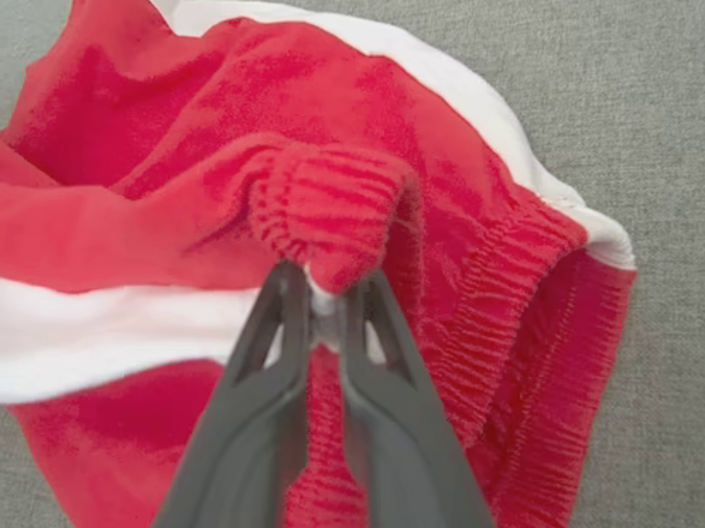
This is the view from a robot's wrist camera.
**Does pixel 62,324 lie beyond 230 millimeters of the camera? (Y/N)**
N

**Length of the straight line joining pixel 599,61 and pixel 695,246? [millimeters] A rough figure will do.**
Approx. 68 millimeters

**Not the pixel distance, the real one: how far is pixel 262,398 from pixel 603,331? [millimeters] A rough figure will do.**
Approx. 117 millimeters

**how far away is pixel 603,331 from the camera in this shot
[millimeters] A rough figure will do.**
Approx. 169 millimeters

